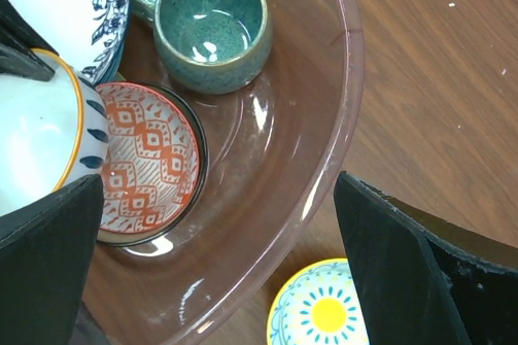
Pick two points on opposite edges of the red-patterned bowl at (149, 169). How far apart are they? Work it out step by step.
True size ≈ 11.0 cm
Opposite edges: (147, 88), (151, 230)
Size in pixels = sqrt((151 - 147)^2 + (230 - 88)^2) = 142 px
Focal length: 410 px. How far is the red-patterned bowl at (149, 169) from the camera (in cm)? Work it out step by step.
Distance from the camera = focal length * true size / size in pixels = 410 * 11.0 / 142 = 31.8 cm
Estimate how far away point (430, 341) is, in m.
0.08
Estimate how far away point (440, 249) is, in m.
0.08
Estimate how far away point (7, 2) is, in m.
0.24
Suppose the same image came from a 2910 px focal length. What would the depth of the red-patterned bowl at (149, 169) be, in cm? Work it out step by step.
Distance from the camera = focal length * true size / size in pixels = 2910 * 11.0 / 142 = 225.4 cm
